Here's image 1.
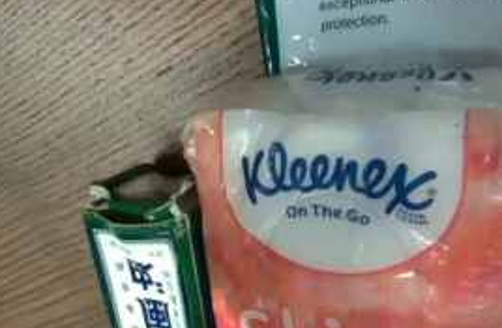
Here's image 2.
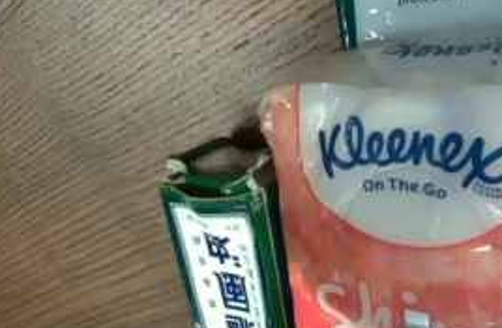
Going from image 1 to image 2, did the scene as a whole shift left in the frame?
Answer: no
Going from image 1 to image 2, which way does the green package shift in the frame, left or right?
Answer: right
